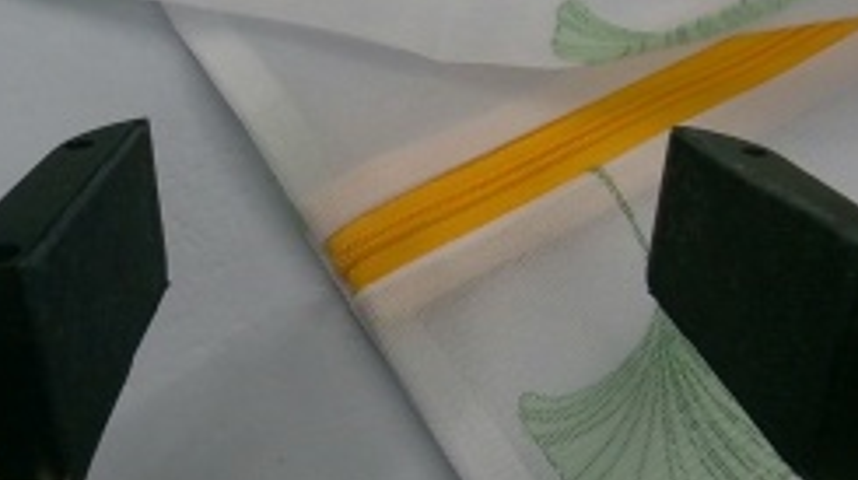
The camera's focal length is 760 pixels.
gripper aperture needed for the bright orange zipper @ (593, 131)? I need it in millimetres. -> about 13 mm
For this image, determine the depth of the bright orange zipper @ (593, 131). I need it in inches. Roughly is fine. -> about 6 in
